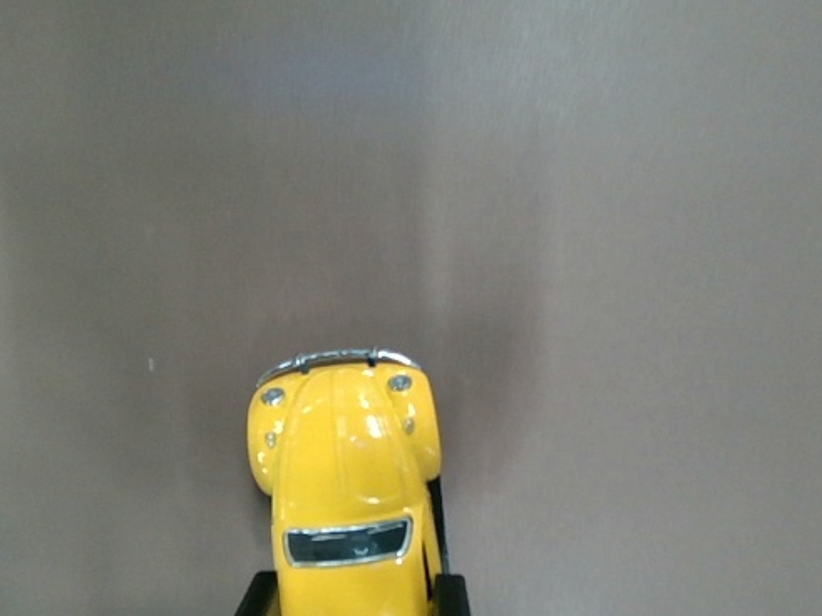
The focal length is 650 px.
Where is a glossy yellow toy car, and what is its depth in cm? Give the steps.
Pixel: (344, 427)
Opposite edges: (274, 558), (438, 550)
Size in the image = sqrt((438 - 274)^2 + (558 - 550)^2) = 164 px
Actual size ≈ 3.8 cm
Distance from the camera = focal length * actual size / size in the image = 650 * 3.8 / 164 = 15.1 cm
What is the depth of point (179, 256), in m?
0.166
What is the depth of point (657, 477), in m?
0.174
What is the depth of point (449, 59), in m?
0.159
